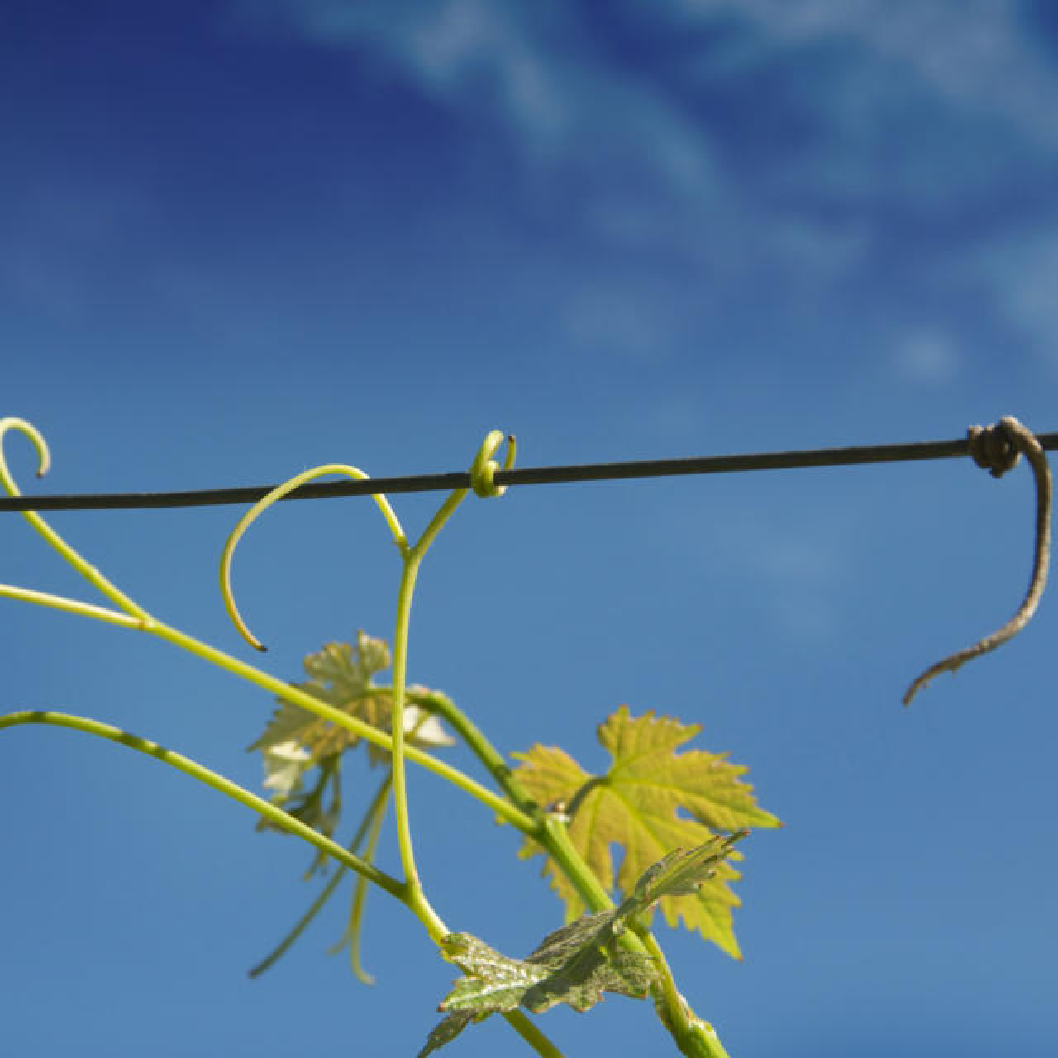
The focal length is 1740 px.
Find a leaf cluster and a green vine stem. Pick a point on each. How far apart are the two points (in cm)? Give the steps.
Leaf cluster: at (571, 954), depth ≈ 31.1 cm
Green vine stem: at (582, 880), depth ≈ 37.8 cm
Difference across the image ≈ 0.4 cm
Depth difference = 37.8 - 31.1 = 6.7 cm
Total distance = √(difference across the image² + depth difference²) = √(0.4² + 6.7²) = 6.7 cm
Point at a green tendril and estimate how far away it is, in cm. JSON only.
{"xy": [270, 503], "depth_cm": 33.2}
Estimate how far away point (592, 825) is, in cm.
45.1
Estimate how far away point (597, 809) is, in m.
0.449
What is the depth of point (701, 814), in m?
0.431
